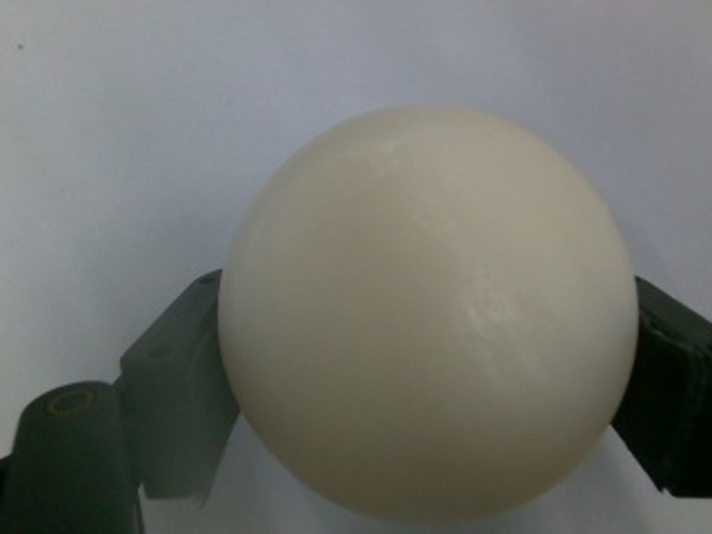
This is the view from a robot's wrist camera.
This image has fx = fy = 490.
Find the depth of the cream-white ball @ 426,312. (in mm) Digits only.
63
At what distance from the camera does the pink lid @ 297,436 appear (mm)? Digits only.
no pink lid visible
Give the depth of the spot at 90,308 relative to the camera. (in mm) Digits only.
119
